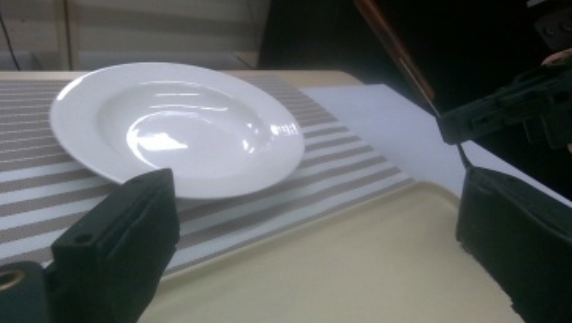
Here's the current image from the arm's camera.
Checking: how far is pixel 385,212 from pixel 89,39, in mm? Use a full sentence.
Taking depth into account, pixel 385,212 and pixel 89,39 are 1397 millimetres apart.
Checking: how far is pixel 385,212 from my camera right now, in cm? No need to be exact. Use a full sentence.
Pixel 385,212 sits 32 centimetres from the camera.
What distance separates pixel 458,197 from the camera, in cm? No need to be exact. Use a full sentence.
In camera coordinates, pixel 458,197 has a depth of 36 centimetres.
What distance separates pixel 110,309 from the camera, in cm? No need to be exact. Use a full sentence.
The distance between the lens and pixel 110,309 is 6 centimetres.
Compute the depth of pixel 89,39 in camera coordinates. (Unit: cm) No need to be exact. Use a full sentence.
Relative to the camera, pixel 89,39 sits at a depth of 130 centimetres.
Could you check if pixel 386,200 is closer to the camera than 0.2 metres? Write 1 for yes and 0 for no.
0
